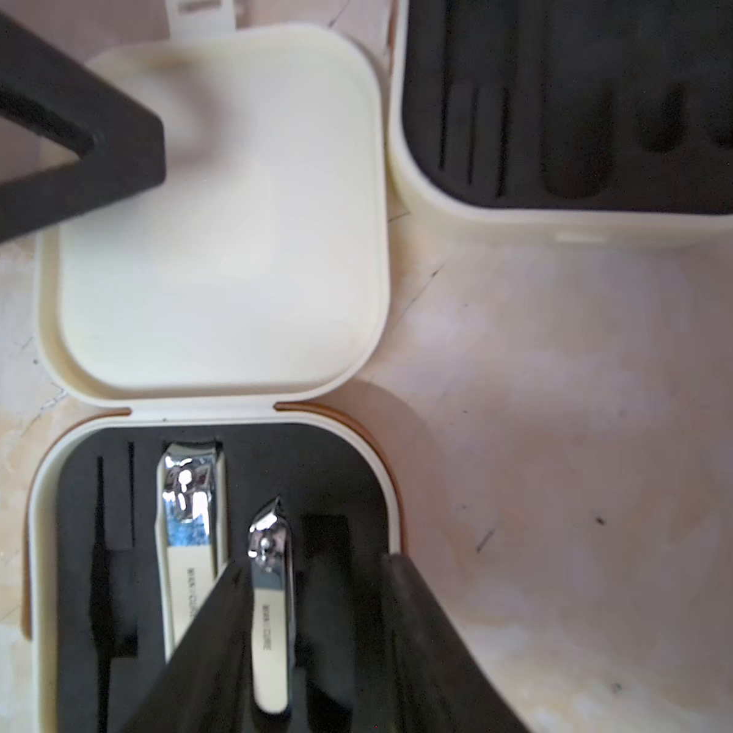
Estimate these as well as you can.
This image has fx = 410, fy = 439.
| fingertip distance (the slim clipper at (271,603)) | 2.7 cm |
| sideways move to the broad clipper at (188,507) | 3.6 cm to the left |
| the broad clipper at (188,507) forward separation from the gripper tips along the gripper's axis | 2.6 cm |
